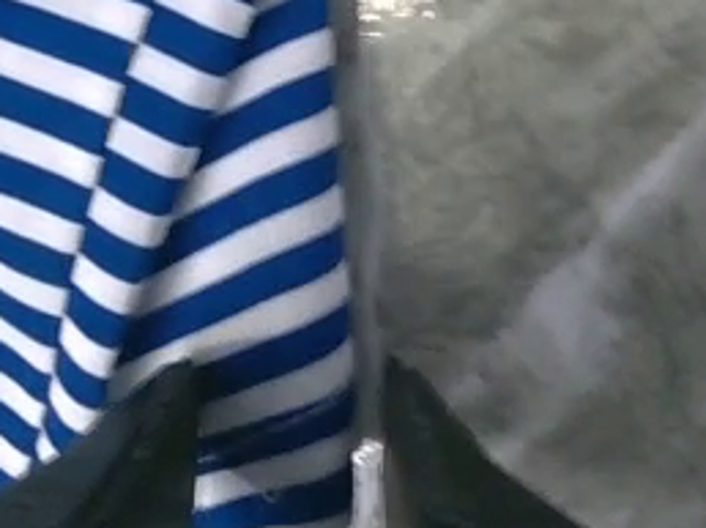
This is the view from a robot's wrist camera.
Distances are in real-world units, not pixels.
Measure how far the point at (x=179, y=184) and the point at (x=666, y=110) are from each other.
63 mm
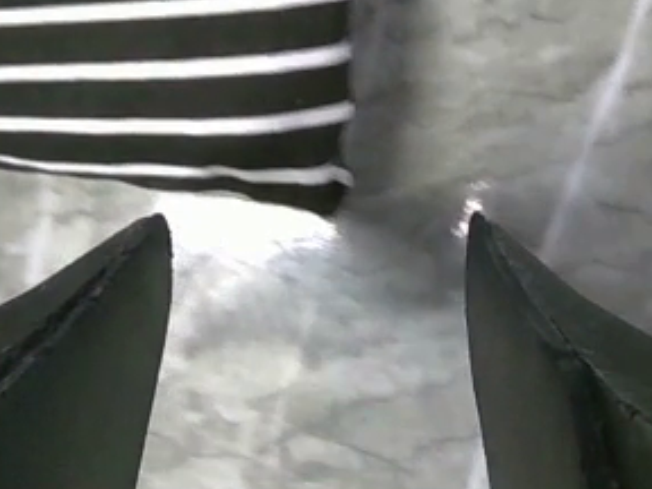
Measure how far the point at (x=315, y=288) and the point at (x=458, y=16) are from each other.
59 mm
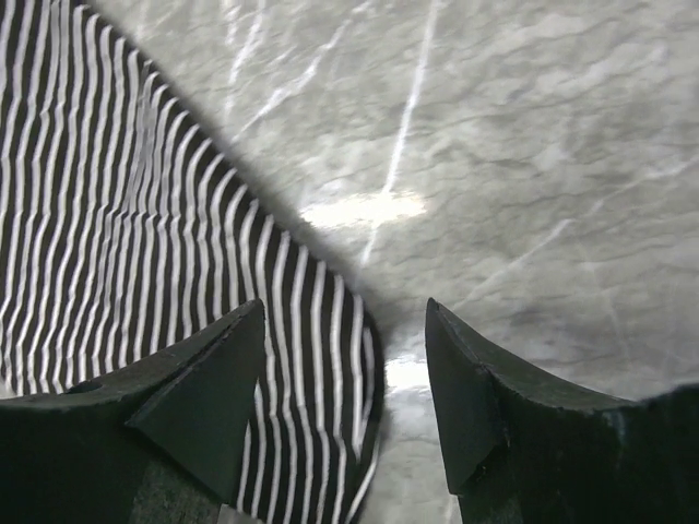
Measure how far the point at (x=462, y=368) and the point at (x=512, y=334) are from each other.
114 mm
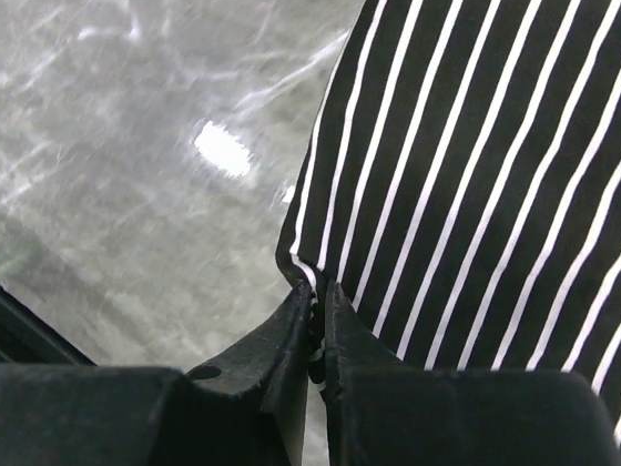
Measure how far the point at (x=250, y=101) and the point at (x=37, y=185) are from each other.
93 mm
